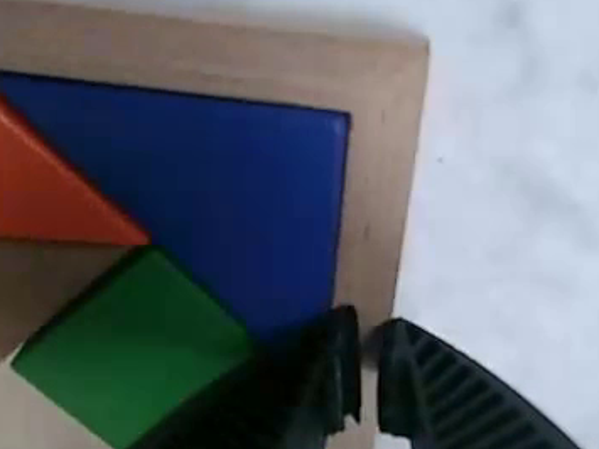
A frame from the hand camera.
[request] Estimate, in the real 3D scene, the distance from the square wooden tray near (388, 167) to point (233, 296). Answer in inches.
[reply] 1.4
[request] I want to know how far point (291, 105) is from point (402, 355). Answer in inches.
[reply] 1.7
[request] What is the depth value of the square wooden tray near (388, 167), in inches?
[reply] 4.8
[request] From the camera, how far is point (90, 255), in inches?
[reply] 5.1
